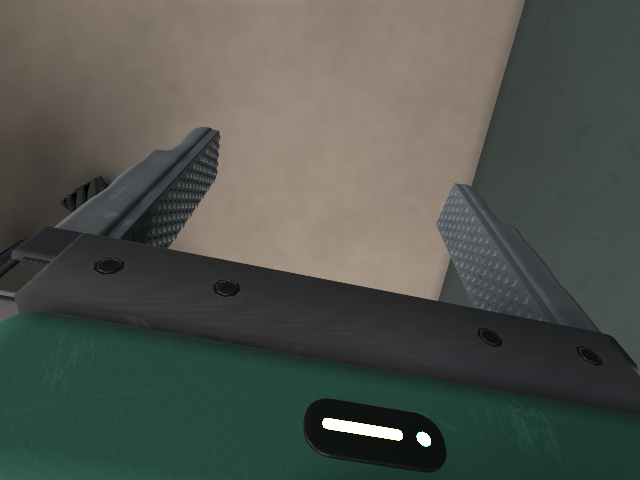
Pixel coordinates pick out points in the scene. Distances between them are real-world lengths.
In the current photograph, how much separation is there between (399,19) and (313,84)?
297 millimetres

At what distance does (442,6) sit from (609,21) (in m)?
0.415

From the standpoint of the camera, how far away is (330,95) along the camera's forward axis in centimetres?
110.4

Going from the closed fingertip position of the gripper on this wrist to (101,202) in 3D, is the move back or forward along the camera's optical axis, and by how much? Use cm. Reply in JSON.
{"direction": "back", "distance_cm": 8.1}

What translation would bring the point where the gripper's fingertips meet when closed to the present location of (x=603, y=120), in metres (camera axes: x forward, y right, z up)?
(0.650, 0.609, 0.231)

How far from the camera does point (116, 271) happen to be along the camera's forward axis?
6.7 cm

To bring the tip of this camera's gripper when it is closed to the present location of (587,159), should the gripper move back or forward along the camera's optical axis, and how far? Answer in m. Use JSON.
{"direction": "forward", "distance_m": 0.679}

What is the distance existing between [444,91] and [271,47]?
527 millimetres

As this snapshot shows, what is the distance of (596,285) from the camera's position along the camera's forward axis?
2.661 feet

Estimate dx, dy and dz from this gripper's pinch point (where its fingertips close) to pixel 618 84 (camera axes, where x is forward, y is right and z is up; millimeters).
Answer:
(624, 621, 299)

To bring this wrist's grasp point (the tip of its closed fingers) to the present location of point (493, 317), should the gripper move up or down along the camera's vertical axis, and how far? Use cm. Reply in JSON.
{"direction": "down", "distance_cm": 4.4}

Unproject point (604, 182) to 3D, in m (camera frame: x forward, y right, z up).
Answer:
(0.817, 0.605, 0.122)

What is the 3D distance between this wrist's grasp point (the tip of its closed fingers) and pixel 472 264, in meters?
0.074

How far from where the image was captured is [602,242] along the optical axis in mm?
808

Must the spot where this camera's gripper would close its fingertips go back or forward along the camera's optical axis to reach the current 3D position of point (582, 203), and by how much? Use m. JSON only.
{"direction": "forward", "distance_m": 0.680}

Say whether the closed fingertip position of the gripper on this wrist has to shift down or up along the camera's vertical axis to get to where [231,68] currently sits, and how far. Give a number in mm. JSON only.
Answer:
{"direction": "up", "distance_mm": 434}

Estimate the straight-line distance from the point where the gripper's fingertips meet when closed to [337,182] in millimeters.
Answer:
1023

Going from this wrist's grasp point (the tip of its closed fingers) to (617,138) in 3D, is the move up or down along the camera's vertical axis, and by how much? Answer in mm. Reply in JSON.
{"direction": "up", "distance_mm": 183}

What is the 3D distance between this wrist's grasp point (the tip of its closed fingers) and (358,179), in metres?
1.038

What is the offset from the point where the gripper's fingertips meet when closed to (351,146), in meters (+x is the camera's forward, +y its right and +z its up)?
(0.981, 0.089, 0.255)
